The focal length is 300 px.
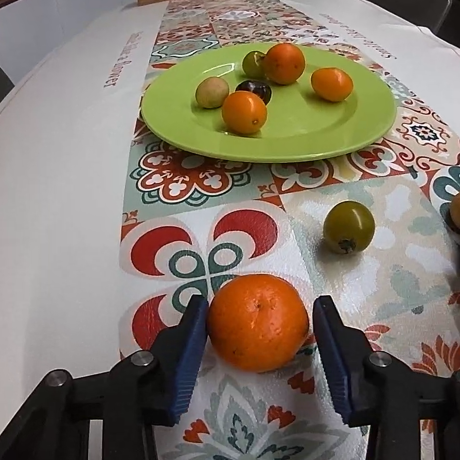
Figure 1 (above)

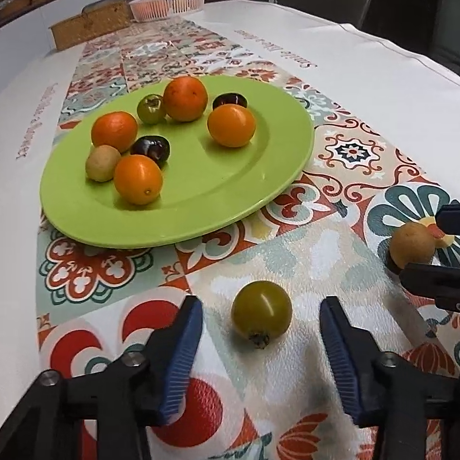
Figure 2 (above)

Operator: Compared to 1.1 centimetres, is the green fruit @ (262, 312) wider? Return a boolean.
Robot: true
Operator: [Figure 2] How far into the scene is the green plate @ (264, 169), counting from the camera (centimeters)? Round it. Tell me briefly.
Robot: Around 19 centimetres.
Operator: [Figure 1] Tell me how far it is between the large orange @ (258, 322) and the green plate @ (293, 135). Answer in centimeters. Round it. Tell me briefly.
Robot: Roughly 15 centimetres.
